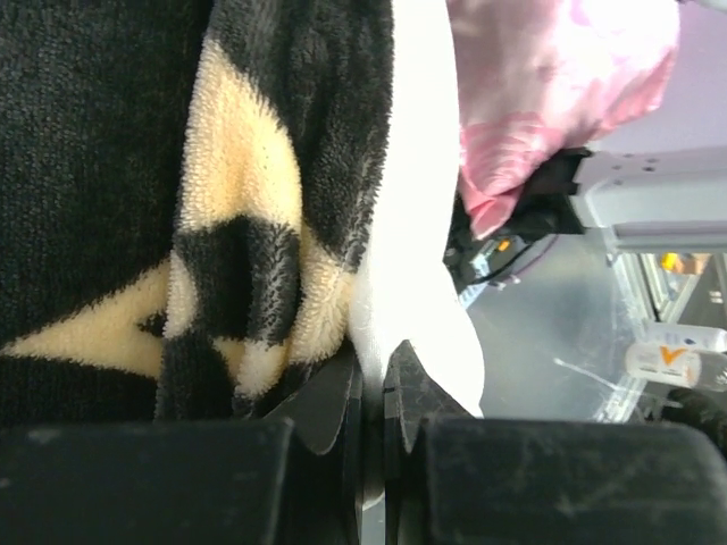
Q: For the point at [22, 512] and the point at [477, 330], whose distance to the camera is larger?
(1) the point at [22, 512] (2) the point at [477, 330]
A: (2)
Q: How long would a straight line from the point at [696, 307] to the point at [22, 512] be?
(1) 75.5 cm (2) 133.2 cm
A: (2)
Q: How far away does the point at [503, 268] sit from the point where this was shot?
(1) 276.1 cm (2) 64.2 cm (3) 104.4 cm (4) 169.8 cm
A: (2)
